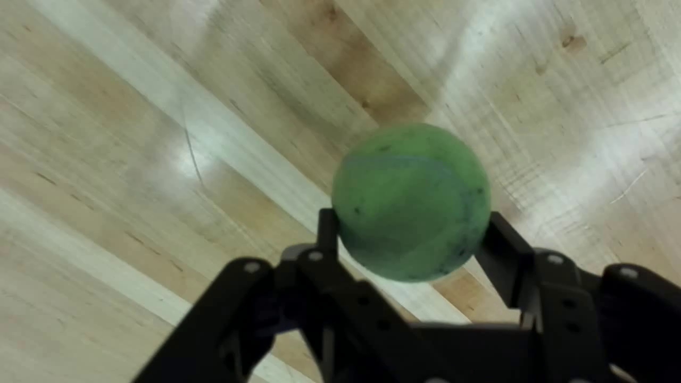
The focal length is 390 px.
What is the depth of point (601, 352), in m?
0.078
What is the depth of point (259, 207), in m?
0.241
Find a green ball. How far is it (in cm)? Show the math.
Pixel: (412, 197)
Opposite edges: (392, 126), (433, 280)
Span in the image = √((433 - 392)² + (280 - 126)²) = 159 px
True span ≈ 6.3 cm
Distance from the camera = focal length × true span / span in the image = 390 × 6.3 / 159 = 15.5 cm
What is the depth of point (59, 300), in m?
0.271
